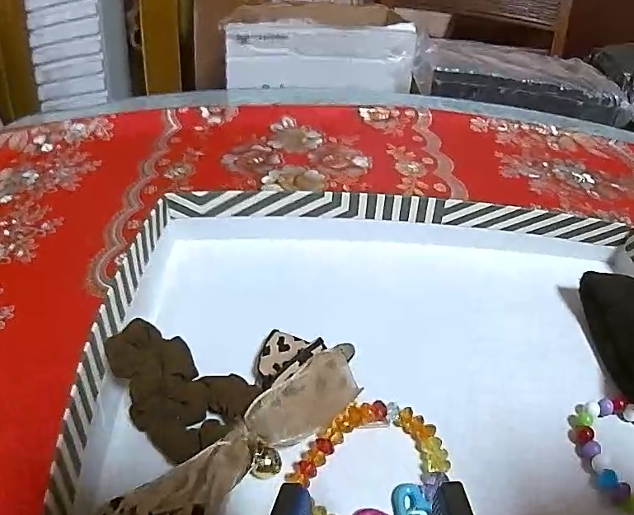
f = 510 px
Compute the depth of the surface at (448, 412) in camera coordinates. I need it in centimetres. I'd estimate 23.0 cm.
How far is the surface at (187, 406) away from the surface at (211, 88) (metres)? Just about 0.905 m.
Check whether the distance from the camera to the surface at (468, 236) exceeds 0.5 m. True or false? False.
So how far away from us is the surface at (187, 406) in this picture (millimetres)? 211 mm or so.
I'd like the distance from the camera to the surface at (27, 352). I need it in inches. It's roughly 10.3 in from the lens.
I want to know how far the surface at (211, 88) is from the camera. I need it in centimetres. Looks like 99.7 cm.
